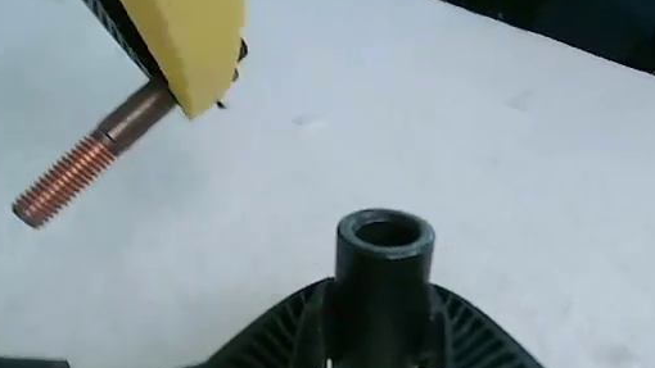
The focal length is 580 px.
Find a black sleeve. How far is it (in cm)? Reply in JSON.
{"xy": [383, 269], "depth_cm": 11.9}
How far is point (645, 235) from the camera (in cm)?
28.9
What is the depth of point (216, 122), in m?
0.317
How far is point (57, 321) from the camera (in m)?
0.223
